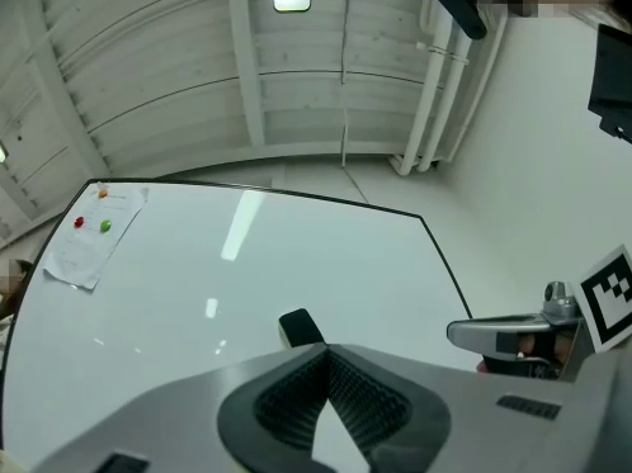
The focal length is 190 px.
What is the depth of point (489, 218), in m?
1.21
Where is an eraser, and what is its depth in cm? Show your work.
Location: (298, 329)
Opposite edges: (286, 337), (314, 322)
Apparent size = √((314 - 286)² + (337 - 322)²) = 32 px
Real size ≈ 5.3 cm
Distance = focal length · real size / apparent size = 190 · 5.3 / 32 = 31.5 cm
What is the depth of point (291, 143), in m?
1.36
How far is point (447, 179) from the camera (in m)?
1.57
